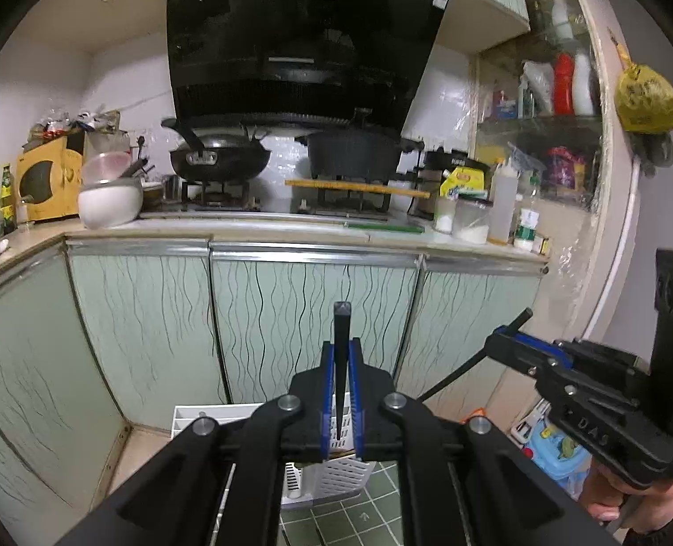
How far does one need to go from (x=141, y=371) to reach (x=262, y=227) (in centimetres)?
55.1

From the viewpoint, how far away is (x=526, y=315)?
139mm

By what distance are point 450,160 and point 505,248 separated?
36.5 cm

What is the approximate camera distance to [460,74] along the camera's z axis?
90.8 centimetres

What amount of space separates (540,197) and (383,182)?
48.6 cm

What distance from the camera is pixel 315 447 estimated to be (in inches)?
2.37

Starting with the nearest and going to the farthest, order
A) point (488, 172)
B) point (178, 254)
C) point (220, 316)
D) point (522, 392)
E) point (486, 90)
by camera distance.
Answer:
point (178, 254) < point (220, 316) < point (522, 392) < point (488, 172) < point (486, 90)

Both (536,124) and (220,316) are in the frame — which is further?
(536,124)

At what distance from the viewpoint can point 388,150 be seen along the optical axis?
717 mm

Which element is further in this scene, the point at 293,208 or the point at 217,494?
the point at 293,208

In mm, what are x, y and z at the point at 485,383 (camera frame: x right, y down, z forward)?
(503, 366, 762)

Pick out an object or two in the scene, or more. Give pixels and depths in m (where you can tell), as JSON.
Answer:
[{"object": "white slotted utensil holder", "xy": [321, 478], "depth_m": 0.259}, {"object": "black chopstick", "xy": [341, 345], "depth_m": 0.112}, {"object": "black wok", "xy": [219, 157], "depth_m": 0.616}, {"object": "black range hood", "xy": [303, 49]}, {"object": "white bowl", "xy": [110, 206], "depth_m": 0.448}, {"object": "black pot", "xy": [354, 155], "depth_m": 0.701}]

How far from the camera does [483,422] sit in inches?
2.38

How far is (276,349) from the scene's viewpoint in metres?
0.615

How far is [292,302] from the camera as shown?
57.9 centimetres

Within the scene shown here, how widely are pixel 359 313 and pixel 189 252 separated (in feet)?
1.297

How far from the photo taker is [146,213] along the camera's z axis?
1.810 ft

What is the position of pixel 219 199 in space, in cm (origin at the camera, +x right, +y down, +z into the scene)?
(-36.0, -23.0, 76.6)
